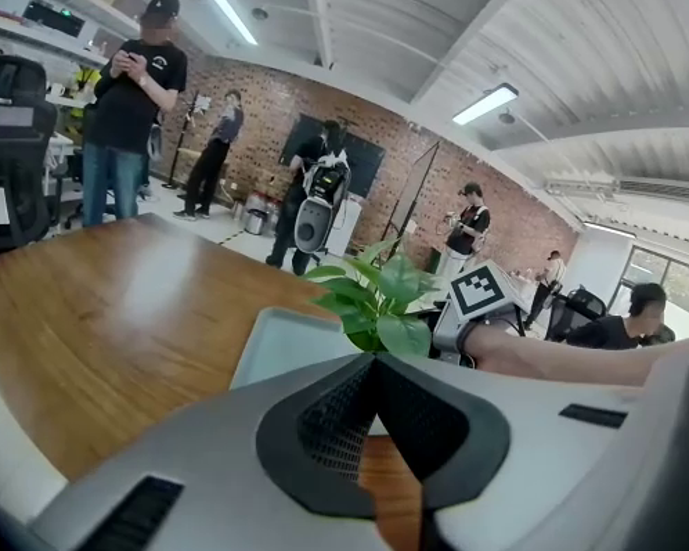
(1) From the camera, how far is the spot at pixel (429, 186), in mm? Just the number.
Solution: 3112
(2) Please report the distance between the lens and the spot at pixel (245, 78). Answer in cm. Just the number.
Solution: 243.5
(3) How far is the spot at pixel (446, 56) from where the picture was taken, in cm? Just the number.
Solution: 127.5
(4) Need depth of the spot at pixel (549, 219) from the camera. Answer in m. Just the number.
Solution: 3.236
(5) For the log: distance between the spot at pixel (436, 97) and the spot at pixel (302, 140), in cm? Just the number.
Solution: 217.6
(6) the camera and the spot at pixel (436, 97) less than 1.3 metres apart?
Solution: no
